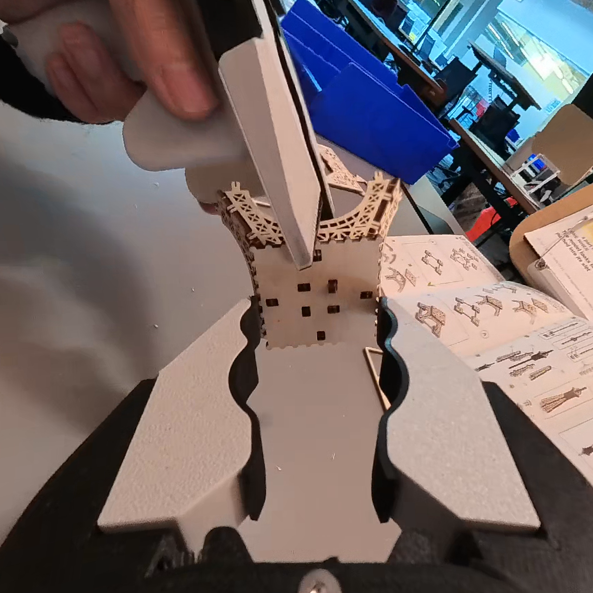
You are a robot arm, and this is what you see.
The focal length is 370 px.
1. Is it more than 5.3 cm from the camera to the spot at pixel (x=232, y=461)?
yep
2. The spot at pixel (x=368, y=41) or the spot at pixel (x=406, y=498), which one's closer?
It looks like the spot at pixel (x=406, y=498) is nearer.
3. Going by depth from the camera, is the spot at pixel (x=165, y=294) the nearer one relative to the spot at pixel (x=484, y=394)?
nope
